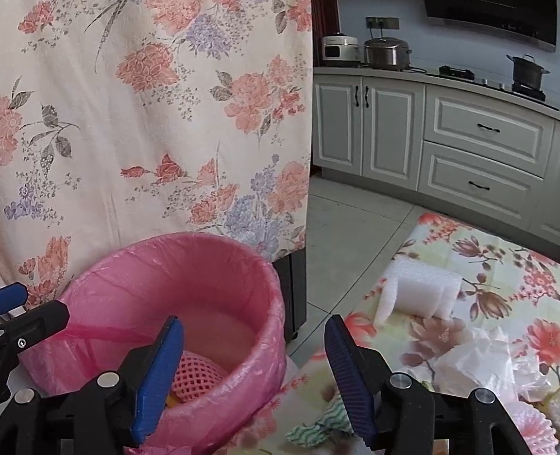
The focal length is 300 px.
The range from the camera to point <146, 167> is 0.391 metres.
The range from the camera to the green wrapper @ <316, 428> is 0.194 metres.
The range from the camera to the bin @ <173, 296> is 0.379 metres.
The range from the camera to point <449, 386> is 0.181 metres.
